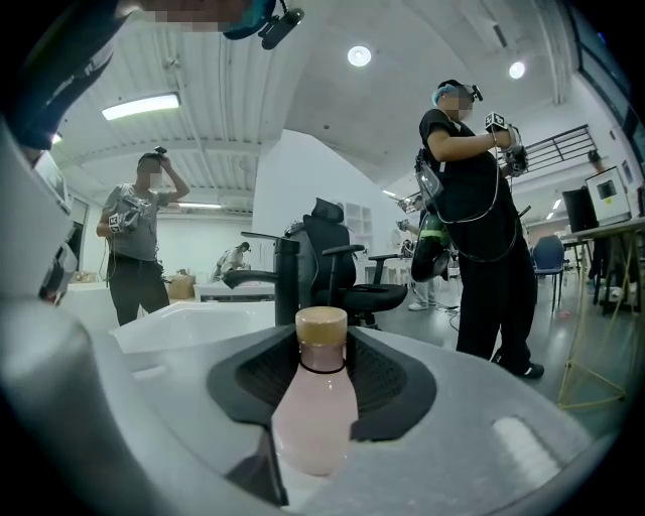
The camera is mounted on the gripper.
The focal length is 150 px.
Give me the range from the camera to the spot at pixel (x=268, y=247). Maybe 161.6 cm.
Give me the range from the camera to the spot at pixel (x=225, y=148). Maybe 181.0 cm.
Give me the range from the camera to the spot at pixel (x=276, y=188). Maybe 173.5 cm.
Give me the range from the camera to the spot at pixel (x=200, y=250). Maybe 375.8 cm.
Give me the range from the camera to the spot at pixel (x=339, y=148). Maybe 520.0 cm.
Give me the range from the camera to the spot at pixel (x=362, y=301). Maybe 73.9 cm.
